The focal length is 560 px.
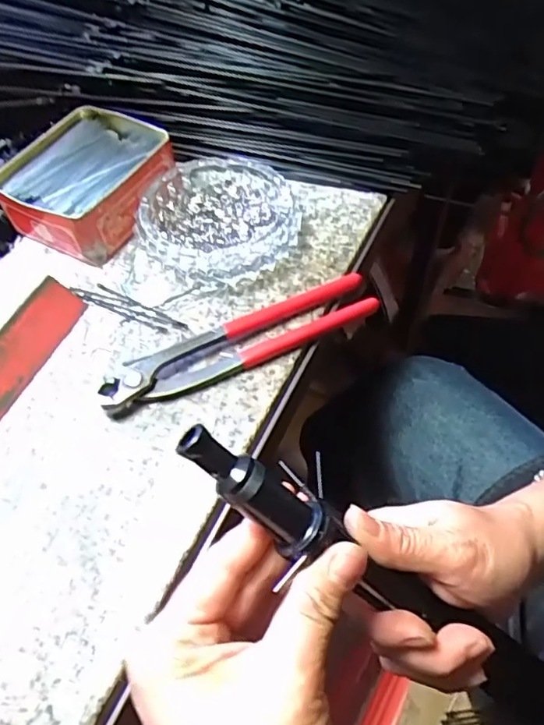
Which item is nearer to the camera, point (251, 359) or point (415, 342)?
point (251, 359)

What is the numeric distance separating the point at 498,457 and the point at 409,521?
24.3 cm

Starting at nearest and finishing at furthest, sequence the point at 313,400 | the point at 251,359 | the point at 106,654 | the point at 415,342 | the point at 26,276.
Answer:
the point at 106,654 < the point at 251,359 < the point at 26,276 < the point at 313,400 < the point at 415,342

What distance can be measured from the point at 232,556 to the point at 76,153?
392mm

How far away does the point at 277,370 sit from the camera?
0.377m

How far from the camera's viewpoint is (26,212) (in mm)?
427

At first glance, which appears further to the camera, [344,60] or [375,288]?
[375,288]

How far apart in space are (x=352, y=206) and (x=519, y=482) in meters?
0.265

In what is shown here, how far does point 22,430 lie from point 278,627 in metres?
0.238

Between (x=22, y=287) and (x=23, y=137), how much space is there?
162mm

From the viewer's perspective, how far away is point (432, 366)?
1.751 feet

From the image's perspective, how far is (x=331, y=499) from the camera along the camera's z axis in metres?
0.583

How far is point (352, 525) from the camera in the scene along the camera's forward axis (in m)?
0.233

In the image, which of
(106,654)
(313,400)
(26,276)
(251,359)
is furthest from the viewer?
(313,400)

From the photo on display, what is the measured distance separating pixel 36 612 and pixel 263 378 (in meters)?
0.187

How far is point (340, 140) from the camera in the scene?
1.507 ft

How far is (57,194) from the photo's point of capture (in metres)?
0.448

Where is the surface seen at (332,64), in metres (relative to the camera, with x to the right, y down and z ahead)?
(0.050, -0.247, 0.463)

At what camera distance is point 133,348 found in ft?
1.291

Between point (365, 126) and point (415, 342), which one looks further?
point (415, 342)

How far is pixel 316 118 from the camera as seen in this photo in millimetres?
455

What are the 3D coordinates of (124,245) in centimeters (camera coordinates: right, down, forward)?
(-12.0, -9.5, 45.4)

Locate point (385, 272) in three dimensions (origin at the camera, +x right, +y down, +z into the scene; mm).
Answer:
(252, -200, 1241)
